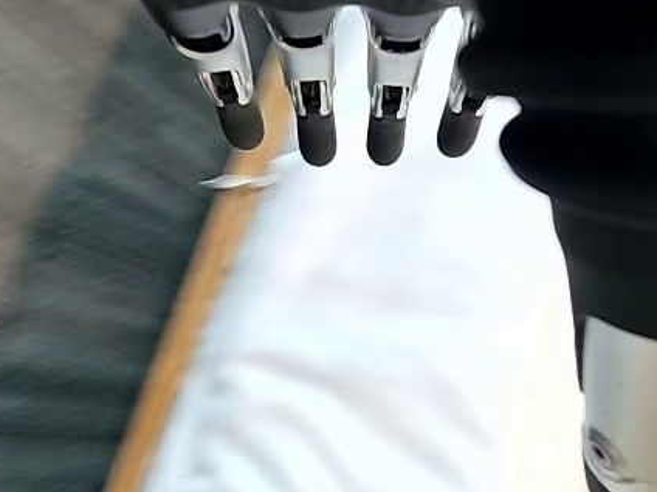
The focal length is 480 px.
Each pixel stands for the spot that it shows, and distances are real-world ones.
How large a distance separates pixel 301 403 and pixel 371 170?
0.623ft

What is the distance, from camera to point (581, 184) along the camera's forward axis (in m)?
0.059

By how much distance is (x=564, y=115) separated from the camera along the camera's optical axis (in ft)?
0.192

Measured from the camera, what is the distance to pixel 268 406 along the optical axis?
35.8 centimetres

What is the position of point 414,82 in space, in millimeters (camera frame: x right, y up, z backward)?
(29, 55, -161)

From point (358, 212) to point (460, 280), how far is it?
10.1 cm

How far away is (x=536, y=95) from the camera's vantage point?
5.9 cm

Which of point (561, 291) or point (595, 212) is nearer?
point (595, 212)

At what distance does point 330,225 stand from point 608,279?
32.9cm

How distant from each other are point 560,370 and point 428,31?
271 mm

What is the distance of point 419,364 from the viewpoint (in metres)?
0.326

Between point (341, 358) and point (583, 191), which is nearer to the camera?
point (583, 191)

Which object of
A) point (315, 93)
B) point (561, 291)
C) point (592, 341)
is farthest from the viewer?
point (561, 291)

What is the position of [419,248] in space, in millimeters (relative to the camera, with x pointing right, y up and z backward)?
(68, -2, -358)

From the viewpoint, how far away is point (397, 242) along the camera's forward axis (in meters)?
0.366

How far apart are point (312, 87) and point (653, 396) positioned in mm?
135

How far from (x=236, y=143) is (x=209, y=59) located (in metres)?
0.051

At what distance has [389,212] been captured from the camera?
378mm

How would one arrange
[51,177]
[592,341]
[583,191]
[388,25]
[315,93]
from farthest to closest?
[51,177] → [315,93] → [388,25] → [592,341] → [583,191]

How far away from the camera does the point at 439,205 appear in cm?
36.5

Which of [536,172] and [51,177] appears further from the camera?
[51,177]

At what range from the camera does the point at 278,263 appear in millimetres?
408

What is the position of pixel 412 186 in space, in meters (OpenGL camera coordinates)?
(0.067, 0.047, -0.379)
